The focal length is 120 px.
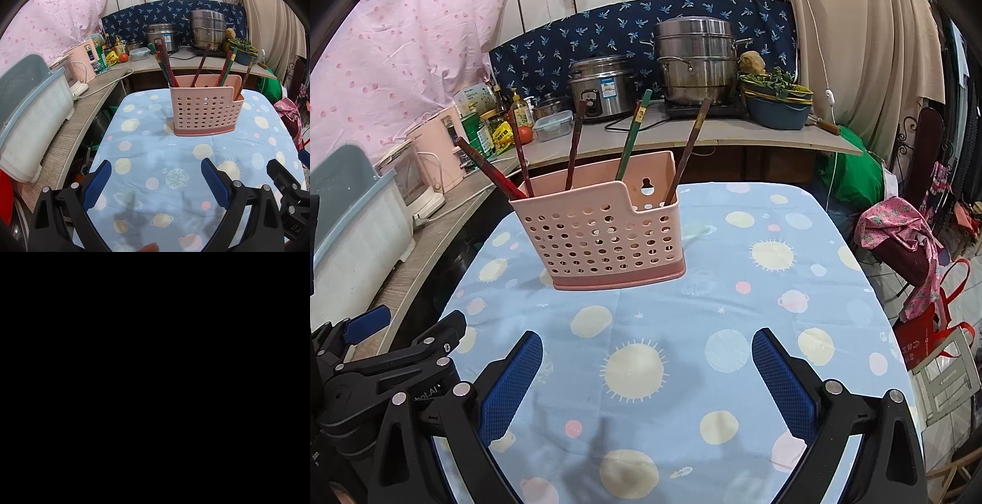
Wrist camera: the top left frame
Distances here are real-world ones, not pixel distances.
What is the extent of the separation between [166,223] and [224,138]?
25.1cm

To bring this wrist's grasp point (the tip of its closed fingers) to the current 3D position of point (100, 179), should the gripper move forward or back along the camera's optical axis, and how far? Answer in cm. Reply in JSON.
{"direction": "back", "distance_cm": 4.5}

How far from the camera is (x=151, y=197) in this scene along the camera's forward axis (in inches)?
8.68

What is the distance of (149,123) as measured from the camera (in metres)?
0.371

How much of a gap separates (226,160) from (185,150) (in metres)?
0.109

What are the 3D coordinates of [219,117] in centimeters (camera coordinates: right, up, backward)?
(15.8, 1.8, -26.1)

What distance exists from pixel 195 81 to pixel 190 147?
0.163m

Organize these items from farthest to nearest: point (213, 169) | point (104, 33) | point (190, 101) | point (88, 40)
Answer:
point (104, 33), point (88, 40), point (190, 101), point (213, 169)

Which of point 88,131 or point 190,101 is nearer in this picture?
point 190,101

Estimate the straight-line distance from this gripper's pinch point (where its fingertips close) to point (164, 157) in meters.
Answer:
0.160

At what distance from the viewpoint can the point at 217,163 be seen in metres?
0.243

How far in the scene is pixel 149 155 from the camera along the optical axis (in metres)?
0.293

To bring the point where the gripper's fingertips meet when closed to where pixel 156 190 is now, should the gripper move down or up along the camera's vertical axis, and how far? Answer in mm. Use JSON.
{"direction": "down", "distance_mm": 105}

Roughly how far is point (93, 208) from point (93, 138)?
0.418m

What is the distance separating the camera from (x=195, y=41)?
67.9 cm

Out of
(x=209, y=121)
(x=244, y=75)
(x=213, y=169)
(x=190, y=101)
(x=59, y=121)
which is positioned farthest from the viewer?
(x=244, y=75)

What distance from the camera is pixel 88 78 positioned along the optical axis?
0.577 m

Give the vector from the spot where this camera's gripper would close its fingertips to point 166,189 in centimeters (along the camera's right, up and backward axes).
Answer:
(2.3, -10.2, -9.7)

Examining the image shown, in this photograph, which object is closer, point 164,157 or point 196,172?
point 196,172

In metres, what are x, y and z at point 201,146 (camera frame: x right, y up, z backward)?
(0.116, -0.052, -0.285)

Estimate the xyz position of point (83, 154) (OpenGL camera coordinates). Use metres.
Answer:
(-0.370, -0.148, -0.523)

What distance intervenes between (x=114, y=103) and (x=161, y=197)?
0.678 metres

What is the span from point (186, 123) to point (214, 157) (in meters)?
0.110

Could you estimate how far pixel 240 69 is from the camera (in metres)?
0.530

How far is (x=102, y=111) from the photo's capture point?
61.4 centimetres

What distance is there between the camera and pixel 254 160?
21.4cm

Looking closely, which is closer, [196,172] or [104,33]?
[196,172]
